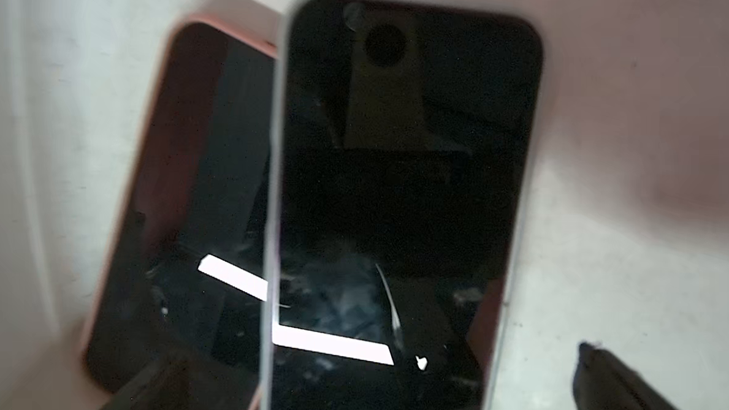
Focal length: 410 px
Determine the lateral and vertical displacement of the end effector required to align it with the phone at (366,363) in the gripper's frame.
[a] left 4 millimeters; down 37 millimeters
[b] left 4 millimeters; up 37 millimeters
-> [a] left 4 millimeters; down 37 millimeters
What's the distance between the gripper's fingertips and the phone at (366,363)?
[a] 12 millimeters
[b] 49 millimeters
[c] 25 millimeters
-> [b] 49 millimeters
